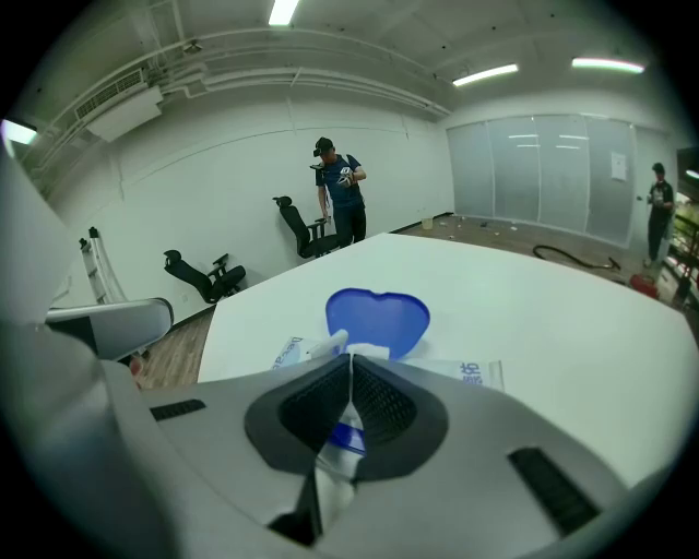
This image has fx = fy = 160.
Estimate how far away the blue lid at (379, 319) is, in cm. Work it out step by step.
Physical size: about 9.9 cm
Opposite edges: (327, 302), (422, 334)
Size in the image = sqrt((422 - 327)^2 + (334 - 302)^2) = 100 px
Distance = focal length * physical size / size in the image = 160 * 9.9 / 100 = 15.8 cm
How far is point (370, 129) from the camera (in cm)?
225.0
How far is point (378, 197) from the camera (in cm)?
267.9
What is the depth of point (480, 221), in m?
2.929
